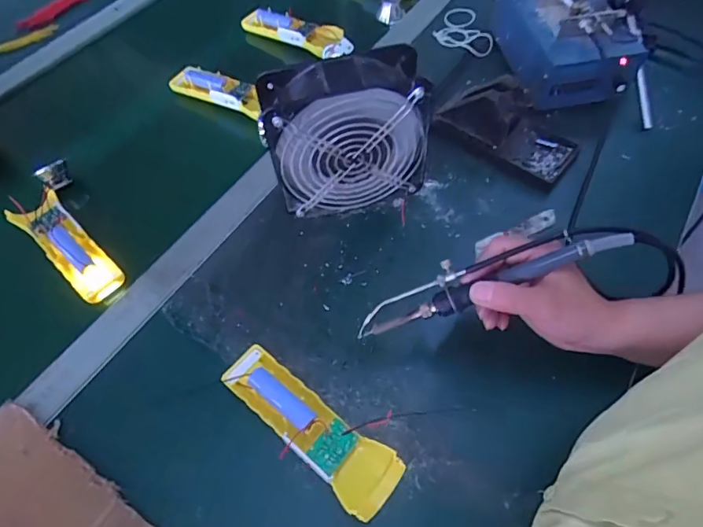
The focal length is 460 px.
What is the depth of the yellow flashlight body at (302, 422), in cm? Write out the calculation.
Edges: (245, 352), (387, 500)
Actual span across the view ≈ 16.4 cm
Span in pixels = √((387 − 245)² + (500 − 352)²) = 205 px
Depth = focal length × actual span ÷ span in pixels = 460 × 16.4 ÷ 205 = 36.8 cm
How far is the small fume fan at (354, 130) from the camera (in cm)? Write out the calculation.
Edges: (257, 125), (430, 125)
Actual span across the view ≈ 16.8 cm
Span in pixels = 430 − 257 = 173 px
Depth = focal length × actual span ÷ span in pixels = 460 × 16.8 ÷ 173 = 44.7 cm
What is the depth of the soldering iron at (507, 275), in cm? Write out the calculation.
Edges: (357, 337), (632, 233)
Actual span across the view ≈ 22.5 cm
Span in pixels = √((632 − 357)² + (337 − 233)²) = 294 px
Depth = focal length × actual span ÷ span in pixels = 460 × 22.5 ÷ 294 = 35.2 cm
